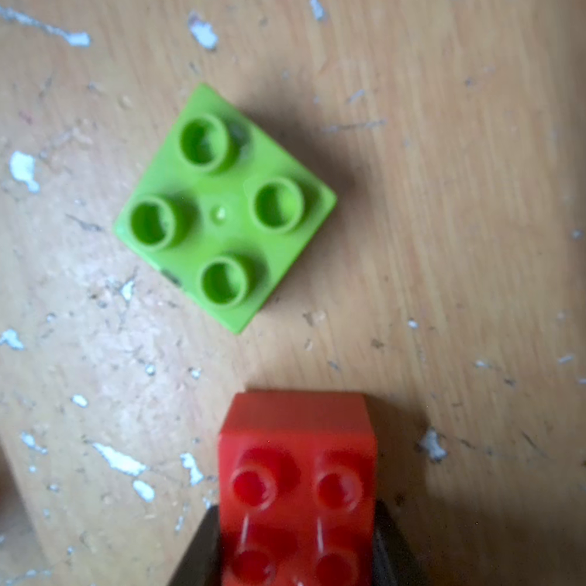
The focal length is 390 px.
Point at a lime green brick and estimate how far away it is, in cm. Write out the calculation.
Pixel: (227, 207)
Edges: (155, 156), (290, 266)
Size in the image = √((290 - 155)² + (266 - 156)²) = 174 px
True size ≈ 3.0 cm
Distance = focal length × true size / size in the image = 390 × 3.0 / 174 = 6.7 cm
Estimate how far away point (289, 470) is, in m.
0.08
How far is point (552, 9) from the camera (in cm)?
7.6
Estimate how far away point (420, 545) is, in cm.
9.9
